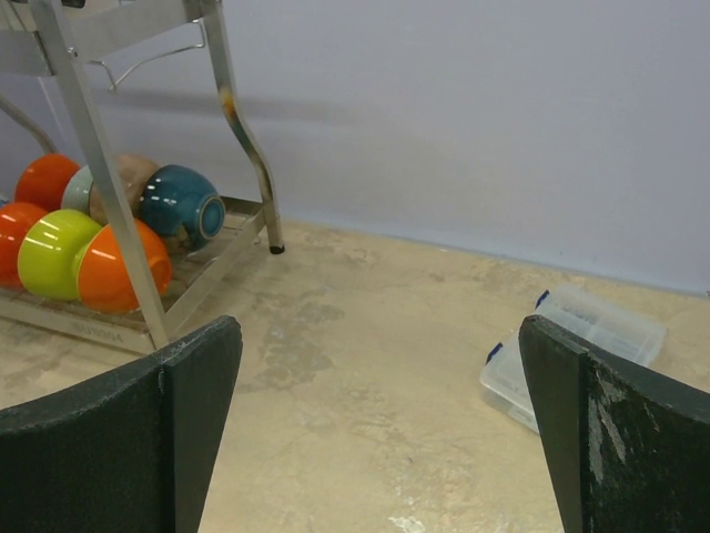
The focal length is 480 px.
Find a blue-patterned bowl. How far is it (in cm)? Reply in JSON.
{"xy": [181, 210], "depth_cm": 60.6}
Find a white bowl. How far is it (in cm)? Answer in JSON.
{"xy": [80, 191], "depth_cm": 64.2}
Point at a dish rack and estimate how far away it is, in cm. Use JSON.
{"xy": [38, 38], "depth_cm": 32.4}
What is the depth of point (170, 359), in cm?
10.4
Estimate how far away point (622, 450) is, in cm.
8.7
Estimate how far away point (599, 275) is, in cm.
71.9
